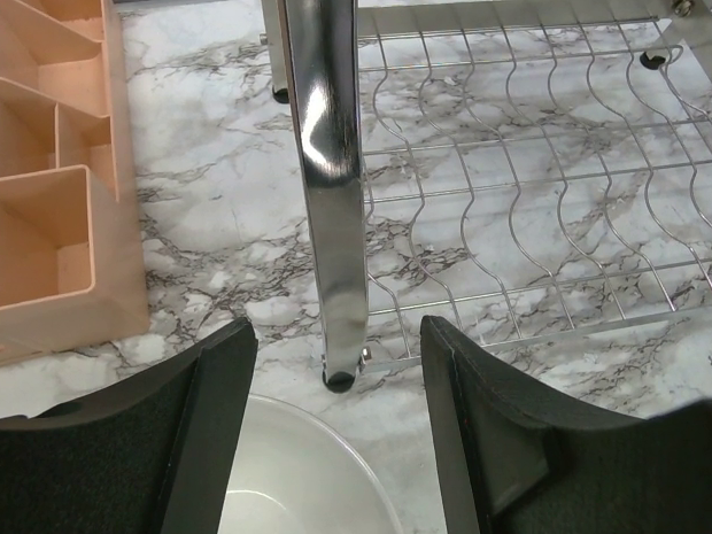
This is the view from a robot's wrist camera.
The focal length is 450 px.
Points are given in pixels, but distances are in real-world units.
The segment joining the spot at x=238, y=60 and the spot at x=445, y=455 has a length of 42.1 cm.
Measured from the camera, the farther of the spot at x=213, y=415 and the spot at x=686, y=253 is the spot at x=686, y=253.
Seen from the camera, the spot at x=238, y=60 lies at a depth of 42.7 cm.
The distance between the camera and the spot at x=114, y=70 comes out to 37.3 cm.
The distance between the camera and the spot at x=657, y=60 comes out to 46.4 cm.
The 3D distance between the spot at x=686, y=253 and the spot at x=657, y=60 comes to 22.2 cm.
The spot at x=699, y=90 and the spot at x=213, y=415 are 56.7 cm apart.
